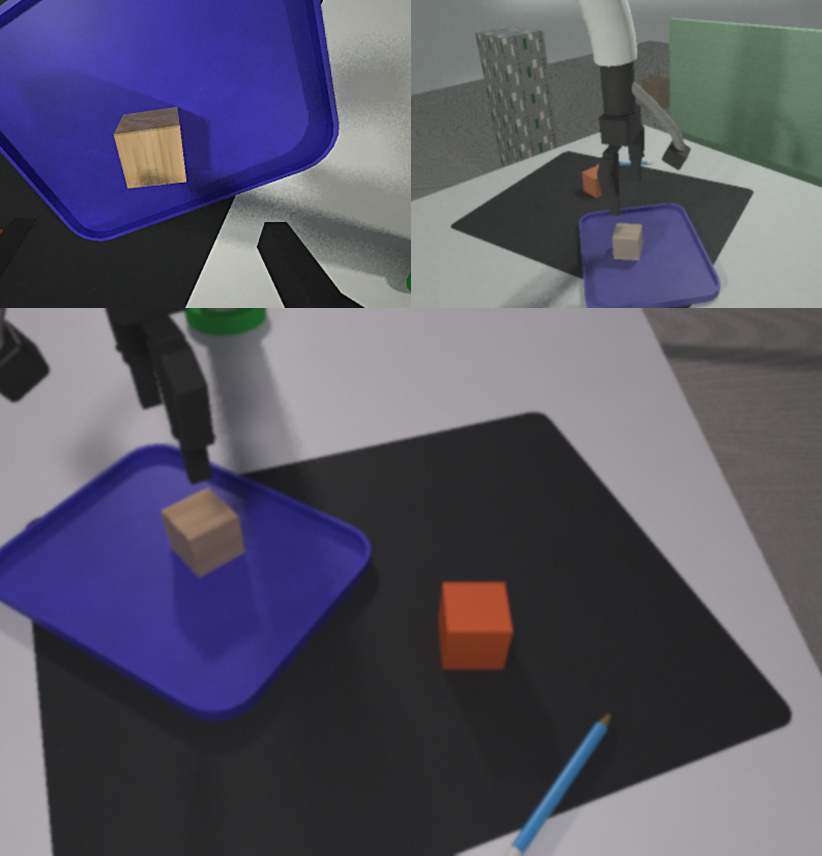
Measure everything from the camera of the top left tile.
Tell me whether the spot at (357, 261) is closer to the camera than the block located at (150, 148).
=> No.
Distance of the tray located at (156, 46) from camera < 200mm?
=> Yes.
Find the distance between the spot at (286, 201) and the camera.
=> Approximately 24.8cm.
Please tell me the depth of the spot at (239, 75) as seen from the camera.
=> Approximately 18.1cm.
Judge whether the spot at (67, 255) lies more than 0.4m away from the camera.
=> No.
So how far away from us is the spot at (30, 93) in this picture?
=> Approximately 16.0cm.
